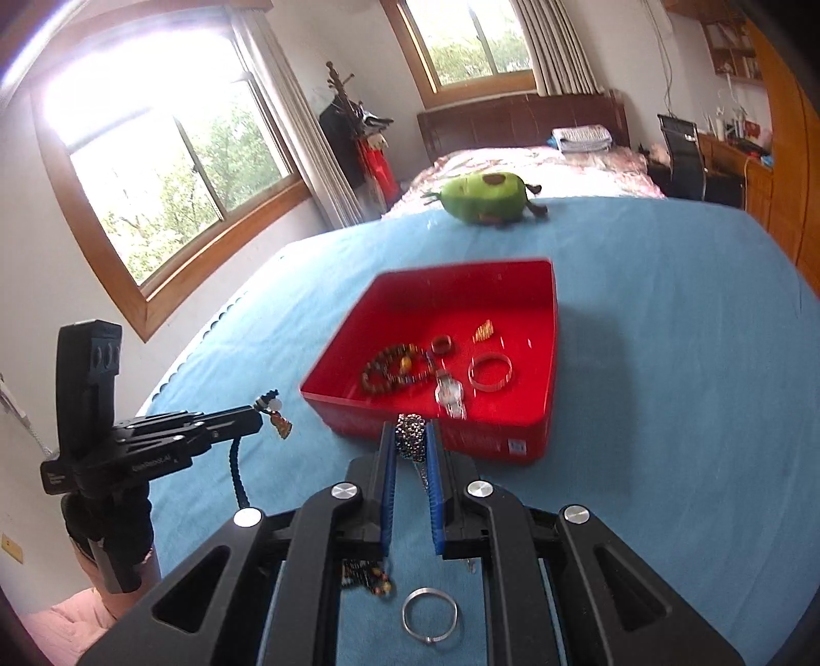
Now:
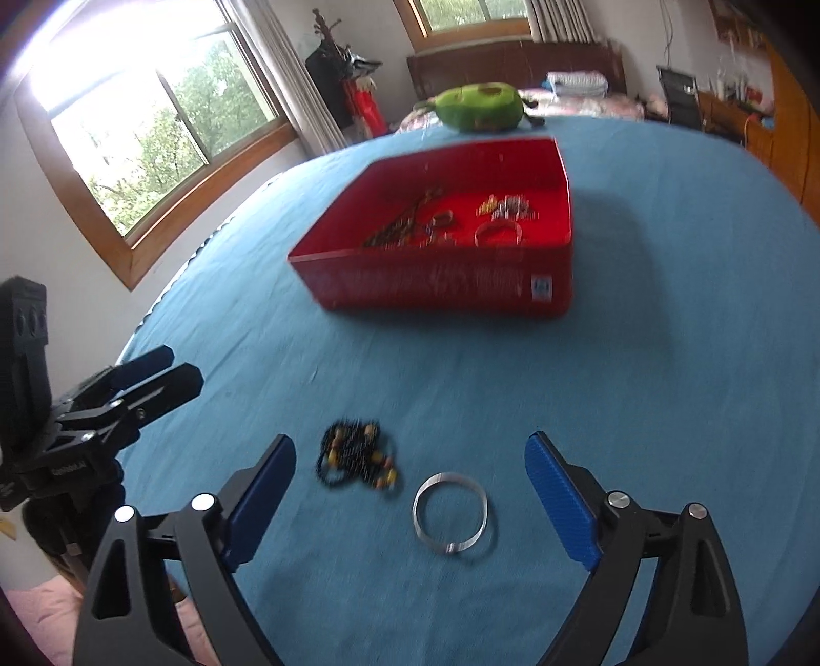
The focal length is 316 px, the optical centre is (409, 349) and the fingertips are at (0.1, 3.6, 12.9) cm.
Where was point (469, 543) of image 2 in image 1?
[443, 637]
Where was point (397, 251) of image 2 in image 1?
[395, 410]
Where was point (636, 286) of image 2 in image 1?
[610, 424]
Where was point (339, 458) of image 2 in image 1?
[347, 570]
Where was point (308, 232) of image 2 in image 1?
[317, 362]
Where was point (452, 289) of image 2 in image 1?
[442, 440]
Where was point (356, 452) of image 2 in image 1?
[360, 567]
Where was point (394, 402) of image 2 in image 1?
[391, 528]
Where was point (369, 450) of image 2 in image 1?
[370, 567]
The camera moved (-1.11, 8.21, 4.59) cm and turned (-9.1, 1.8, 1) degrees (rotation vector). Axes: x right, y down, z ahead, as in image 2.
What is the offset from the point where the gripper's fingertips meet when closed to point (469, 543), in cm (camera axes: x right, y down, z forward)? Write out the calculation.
Match in image 1: (443, 637)
Lens distortion: too large to triangulate
Depth: about 15.5 cm
Right of the camera: about 3.5 cm
Down from the camera: about 11.2 cm
From the fingertips = (right, down, depth) - fingertips = (3.5, 11.2, 15.5) - (0.1, 3.6, 12.9) = (3.4, 7.6, 2.6) cm
Would closing now pinch that exact spot? no
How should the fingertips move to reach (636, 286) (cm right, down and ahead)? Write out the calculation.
Match in image 1: (610, 424)
Lens distortion: too large to triangulate
Depth: about 21.2 cm
Right of the camera: about 19.1 cm
Down from the camera: about -5.4 cm
From the fingertips = (right, down, depth) - fingertips = (19.1, -5.4, 21.2) - (0.1, 3.6, 12.9) = (19.0, -9.0, 8.3) cm
Would closing now pinch that exact spot? no
